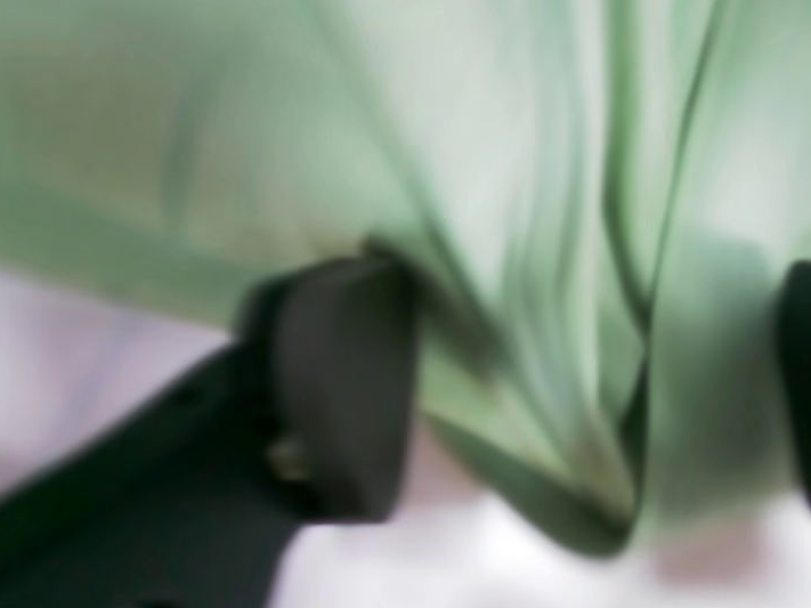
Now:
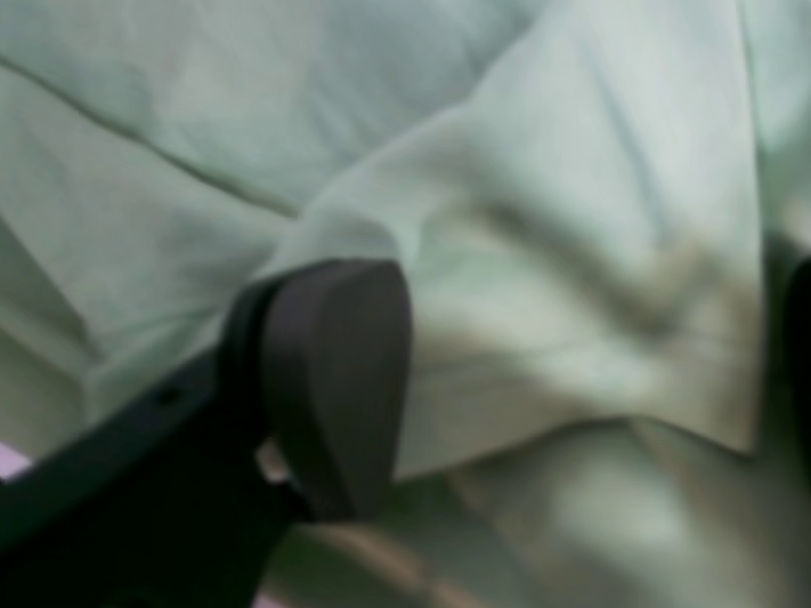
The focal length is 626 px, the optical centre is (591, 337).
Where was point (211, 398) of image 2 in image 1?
on the gripper
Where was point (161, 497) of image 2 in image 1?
on the gripper
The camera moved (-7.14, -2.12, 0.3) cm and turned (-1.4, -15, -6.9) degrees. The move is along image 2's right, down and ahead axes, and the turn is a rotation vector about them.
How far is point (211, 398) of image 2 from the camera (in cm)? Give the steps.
Same point in image 1: it moves with the camera, so can't triangulate
Depth by eye ≈ 7.0 cm
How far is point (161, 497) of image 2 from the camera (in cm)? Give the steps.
Same point in image 1: it moves with the camera, so can't triangulate
Depth by eye ≈ 6.3 cm
